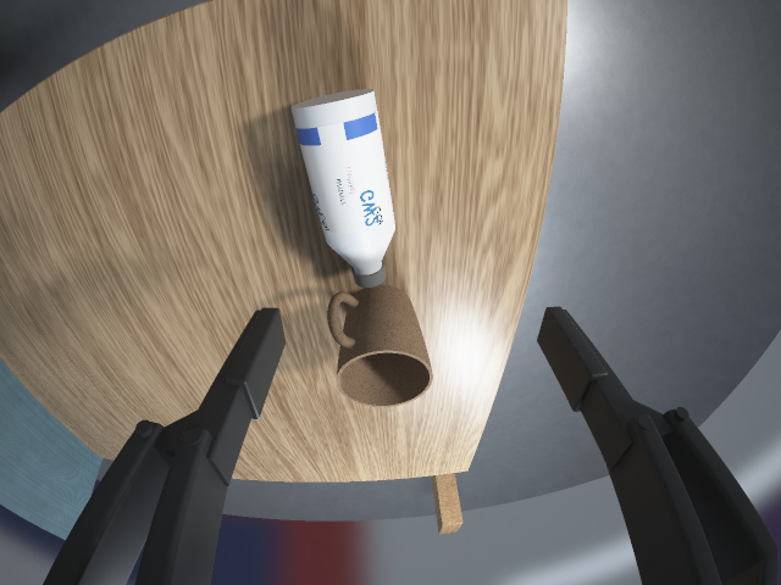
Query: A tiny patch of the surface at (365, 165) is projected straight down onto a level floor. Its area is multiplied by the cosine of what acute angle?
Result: 33 degrees.
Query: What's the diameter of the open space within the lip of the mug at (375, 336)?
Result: 8.3 cm.
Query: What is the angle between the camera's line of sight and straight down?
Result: 40 degrees.
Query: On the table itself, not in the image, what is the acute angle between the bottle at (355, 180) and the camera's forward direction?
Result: 3 degrees.
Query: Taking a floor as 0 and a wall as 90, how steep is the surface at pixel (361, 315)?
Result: 84 degrees.
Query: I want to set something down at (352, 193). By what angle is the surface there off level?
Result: 6 degrees.
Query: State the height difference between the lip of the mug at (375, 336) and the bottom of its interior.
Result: 9.8 cm.
